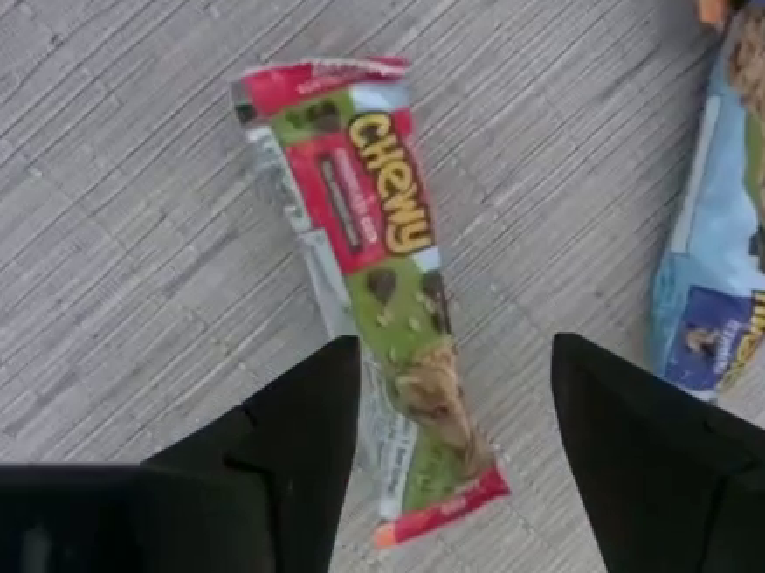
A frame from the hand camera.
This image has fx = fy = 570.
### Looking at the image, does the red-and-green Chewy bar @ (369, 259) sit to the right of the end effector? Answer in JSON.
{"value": false}

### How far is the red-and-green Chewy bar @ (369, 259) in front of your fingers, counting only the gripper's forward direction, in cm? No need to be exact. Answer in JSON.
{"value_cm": 3}

